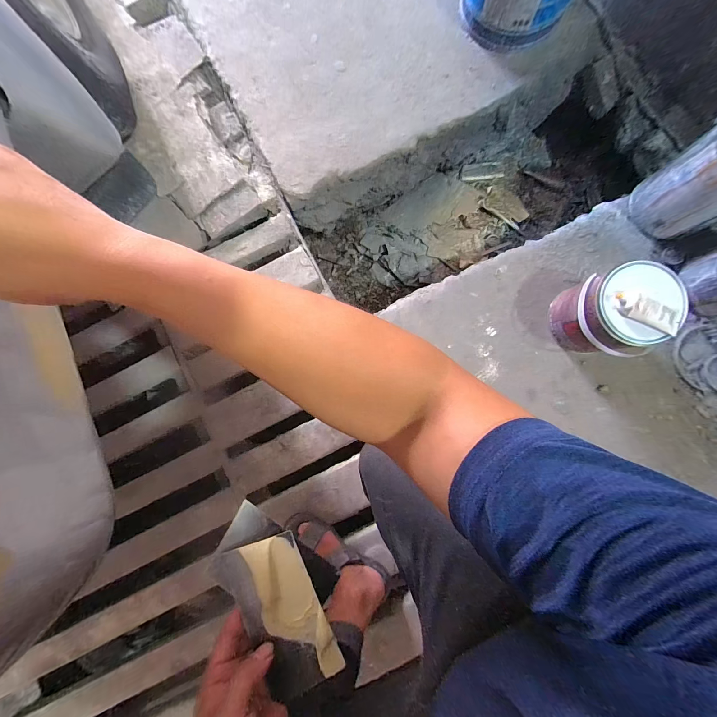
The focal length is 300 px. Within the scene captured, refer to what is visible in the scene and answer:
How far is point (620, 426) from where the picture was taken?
70.3 cm

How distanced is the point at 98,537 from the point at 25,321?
0.193 m

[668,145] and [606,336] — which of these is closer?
[606,336]

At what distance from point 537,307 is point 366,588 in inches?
28.14

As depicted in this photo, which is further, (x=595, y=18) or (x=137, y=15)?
(x=137, y=15)

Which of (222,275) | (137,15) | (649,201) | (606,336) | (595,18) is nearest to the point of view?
(222,275)

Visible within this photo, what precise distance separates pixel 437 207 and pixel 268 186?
21.41 inches

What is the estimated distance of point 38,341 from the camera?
0.264 meters

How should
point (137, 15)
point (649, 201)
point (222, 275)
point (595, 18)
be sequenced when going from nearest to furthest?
point (222, 275) → point (649, 201) → point (595, 18) → point (137, 15)

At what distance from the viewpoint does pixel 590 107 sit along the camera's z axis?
87.6 cm

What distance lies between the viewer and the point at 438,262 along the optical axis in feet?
3.272

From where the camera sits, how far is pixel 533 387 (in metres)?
0.711

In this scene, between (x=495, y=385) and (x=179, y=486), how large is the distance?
78.6cm

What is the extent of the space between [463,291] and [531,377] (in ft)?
0.848

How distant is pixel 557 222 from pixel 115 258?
1178 mm

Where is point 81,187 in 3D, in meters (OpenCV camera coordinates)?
(-0.474, -0.292, 0.520)

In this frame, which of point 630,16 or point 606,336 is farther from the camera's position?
point 630,16

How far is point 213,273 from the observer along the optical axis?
17.8cm

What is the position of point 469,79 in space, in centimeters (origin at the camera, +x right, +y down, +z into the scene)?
(29.2, -73.5, 80.1)

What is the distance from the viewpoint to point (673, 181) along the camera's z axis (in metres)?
0.639

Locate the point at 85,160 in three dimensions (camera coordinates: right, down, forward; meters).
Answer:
(-0.451, -0.327, 0.501)

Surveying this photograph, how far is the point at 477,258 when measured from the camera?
0.971 metres

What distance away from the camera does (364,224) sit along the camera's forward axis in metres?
1.025
